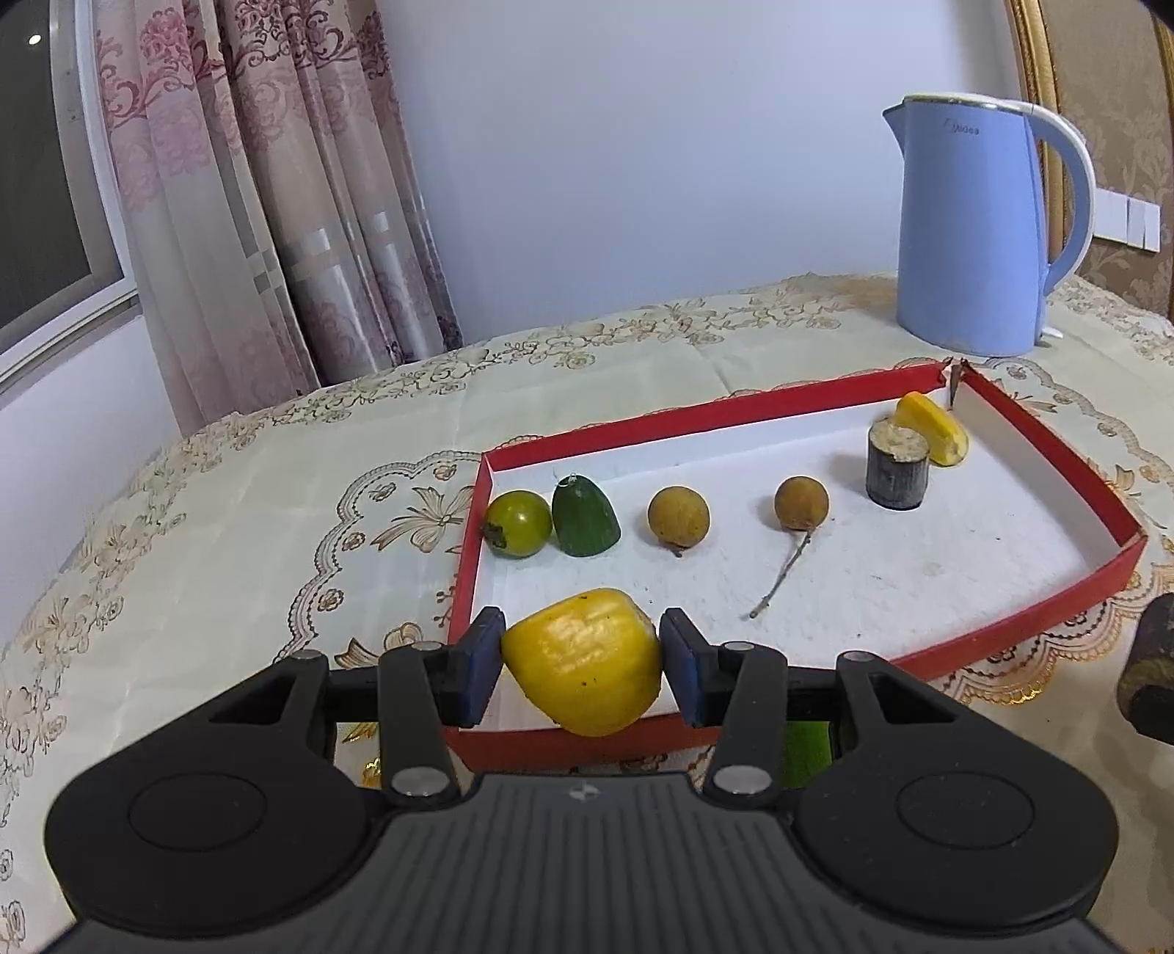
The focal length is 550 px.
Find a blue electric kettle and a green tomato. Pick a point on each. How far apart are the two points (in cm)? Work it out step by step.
Blue electric kettle: pixel (976, 273), depth ≈ 35.6 cm
Green tomato: pixel (515, 528), depth ≈ 27.0 cm
Offset across the image ≈ 42.3 cm
Depth offset = 35.6 - 27.0 = 8.6 cm
Total distance = √(offset across the image² + depth offset²) = √(42.3² + 8.6²) = 43.2 cm
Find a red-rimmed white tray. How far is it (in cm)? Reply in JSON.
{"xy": [1017, 541], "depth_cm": 21.5}
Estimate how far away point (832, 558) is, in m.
0.242
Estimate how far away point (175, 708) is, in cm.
23.0
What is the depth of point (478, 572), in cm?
26.6
